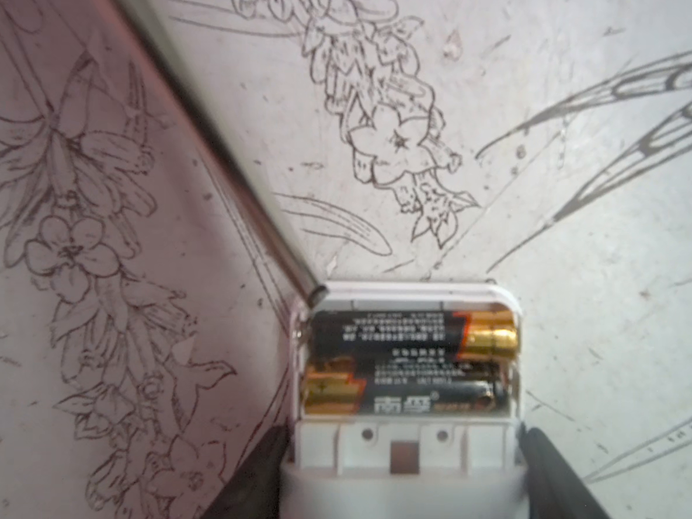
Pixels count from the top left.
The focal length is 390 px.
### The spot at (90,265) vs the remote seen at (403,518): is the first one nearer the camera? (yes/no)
no

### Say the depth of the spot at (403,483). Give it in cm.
approx. 7.9 centimetres

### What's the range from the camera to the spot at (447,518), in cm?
approx. 7.8 centimetres

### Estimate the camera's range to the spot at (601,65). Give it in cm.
approx. 8.2 centimetres

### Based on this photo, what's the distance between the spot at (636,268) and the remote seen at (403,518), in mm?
approx. 73 millimetres

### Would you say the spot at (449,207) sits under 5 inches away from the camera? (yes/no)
yes

